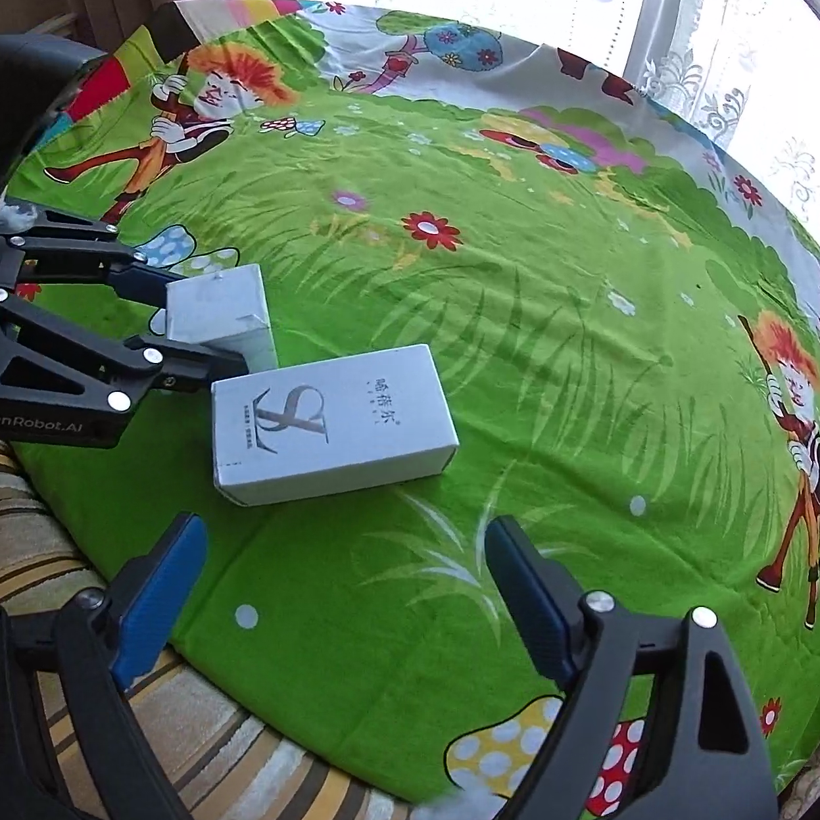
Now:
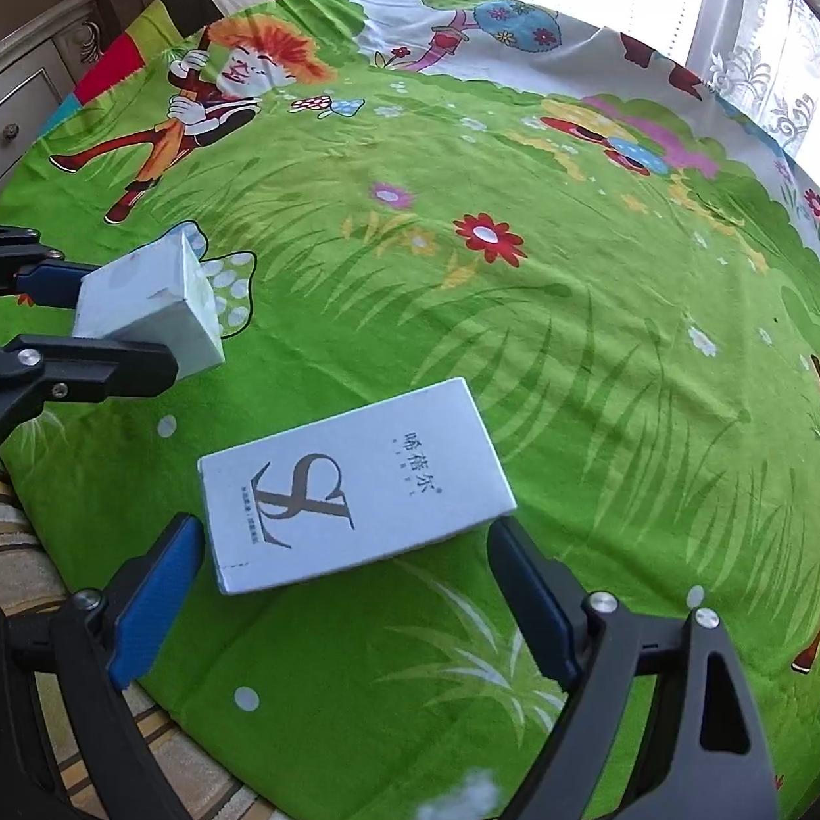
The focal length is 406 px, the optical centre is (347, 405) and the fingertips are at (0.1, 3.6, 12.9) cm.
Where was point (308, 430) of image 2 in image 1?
[300, 369]
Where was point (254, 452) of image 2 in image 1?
[258, 380]
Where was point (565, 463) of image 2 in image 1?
[502, 396]
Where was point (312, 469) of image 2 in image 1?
[301, 396]
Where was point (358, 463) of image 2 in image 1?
[337, 396]
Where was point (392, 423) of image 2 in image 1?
[366, 370]
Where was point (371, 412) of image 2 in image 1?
[350, 361]
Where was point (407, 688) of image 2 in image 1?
[389, 589]
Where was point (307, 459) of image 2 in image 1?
[299, 389]
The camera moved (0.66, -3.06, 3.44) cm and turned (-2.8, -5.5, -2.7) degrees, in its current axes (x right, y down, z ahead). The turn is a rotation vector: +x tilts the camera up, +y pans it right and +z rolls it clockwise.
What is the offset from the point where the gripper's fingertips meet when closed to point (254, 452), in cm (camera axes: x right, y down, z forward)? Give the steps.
In image 1: (258, 380)
Lens distortion: small
With the camera's turn undone = (258, 380) rotated by (2.8, 5.5, 2.7) degrees = (300, 357)
Shift in y = 357 − 452 = -95 px
Pixels from centre = 357 − 405 = -48 px
Depth = (focal length × move down − pixels from centre × move ahead) ÷ shift = (406 × (-3.06) − (-48) × 3.44) ÷ (-95) = (-1242.36 − (-165.12)) ÷ (-95) = -1077.24 ÷ (-95) = 11.3 cm
Right of the camera = (x − centre x) × depth ÷ focal length = (254 − 347) × 11.3 ÷ 406 = -2.6 cm
Down from the camera = (y − centre y) × depth ÷ focal length = (452 − 405) × 11.3 ÷ 406 = 1.3 cm
Offset = (right, down, depth) − fingertips = (-2.6, 1.3, 11.3) − (0.1, 3.6, 12.9) = (-2.7, -2.3, -1.6) cm
Would the fingertips close on that exact spot? no
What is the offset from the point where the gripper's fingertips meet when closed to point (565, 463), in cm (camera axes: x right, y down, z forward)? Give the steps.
In image 1: (502, 396)
Lens distortion: too large to triangulate
Depth ≈ 13.4 cm
Right of the camera ≈ 8.1 cm
Down from the camera ≈ 2.2 cm
Offset = (right, down, depth) − fingertips = (8.1, 2.2, 13.4) − (0.1, 3.6, 12.9) = (8.0, -1.4, 0.5) cm
Would the fingertips close on that exact spot? no
